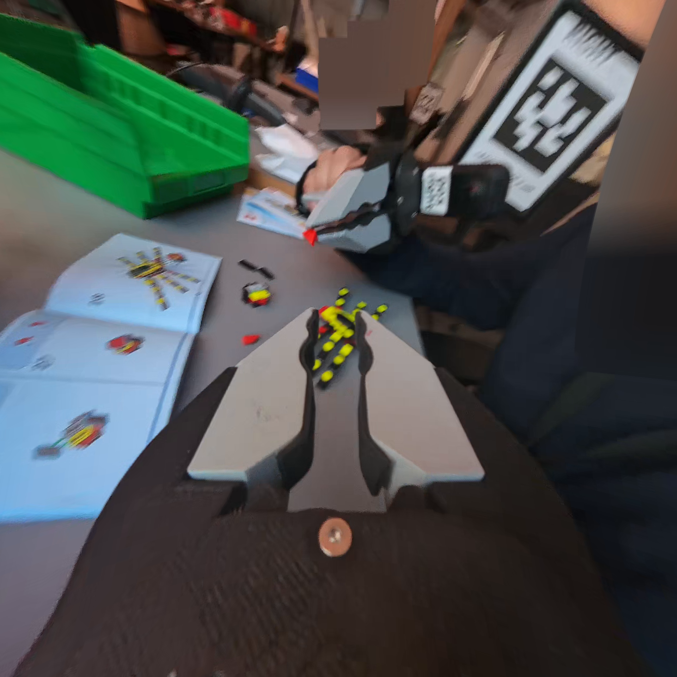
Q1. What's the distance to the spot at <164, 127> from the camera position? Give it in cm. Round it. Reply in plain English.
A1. Its depth is about 45 centimetres.

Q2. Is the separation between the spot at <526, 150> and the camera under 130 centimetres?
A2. yes

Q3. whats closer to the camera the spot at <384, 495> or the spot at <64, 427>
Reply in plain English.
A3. The spot at <64, 427> sits closer.

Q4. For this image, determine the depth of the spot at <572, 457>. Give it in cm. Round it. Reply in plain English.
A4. 22 centimetres, roughly.

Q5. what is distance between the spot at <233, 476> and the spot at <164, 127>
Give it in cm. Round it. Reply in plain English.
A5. Around 59 centimetres, point to point.

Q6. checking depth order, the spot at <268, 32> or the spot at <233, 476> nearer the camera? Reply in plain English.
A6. The spot at <233, 476> is the nearer one.

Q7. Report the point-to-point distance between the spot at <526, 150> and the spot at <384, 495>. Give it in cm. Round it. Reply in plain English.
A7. It's about 77 centimetres.

